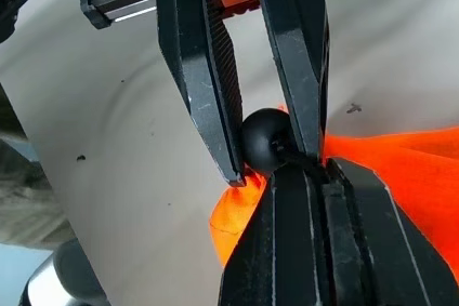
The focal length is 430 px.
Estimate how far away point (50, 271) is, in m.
0.371
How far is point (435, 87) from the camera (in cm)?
23.2
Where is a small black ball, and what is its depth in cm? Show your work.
Position in the image: (269, 125)
Endpoints: (256, 170), (271, 110)
Size in pixels = sqrt((271 - 256)**2 + (170 - 110)**2) = 62 px
True size ~ 1.6 cm
Depth = focal length * true size / size in pixels = 430 * 1.6 / 62 = 11.1 cm
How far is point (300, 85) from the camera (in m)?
0.102
